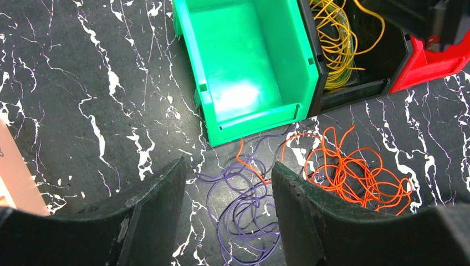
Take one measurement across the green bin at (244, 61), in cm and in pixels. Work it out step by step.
Physical size ~ 12.1 cm
Edges: (193, 73), (309, 41)
Size in the image = sqrt((309 - 193)**2 + (73 - 41)**2) = 120 px
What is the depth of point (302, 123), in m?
0.320
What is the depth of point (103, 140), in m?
0.276
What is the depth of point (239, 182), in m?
0.302
